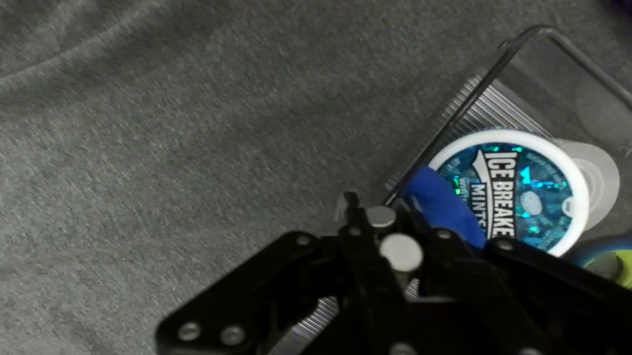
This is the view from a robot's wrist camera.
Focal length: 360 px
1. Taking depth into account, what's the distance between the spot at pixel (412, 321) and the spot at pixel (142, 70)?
Roughly 20.3 cm.
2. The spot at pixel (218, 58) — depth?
Roughly 20.9 cm.
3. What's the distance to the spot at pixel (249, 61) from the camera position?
Roughly 21.0 cm.
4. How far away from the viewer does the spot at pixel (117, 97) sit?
Roughly 21.5 cm.
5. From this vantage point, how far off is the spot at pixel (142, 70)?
Roughly 21.1 cm.
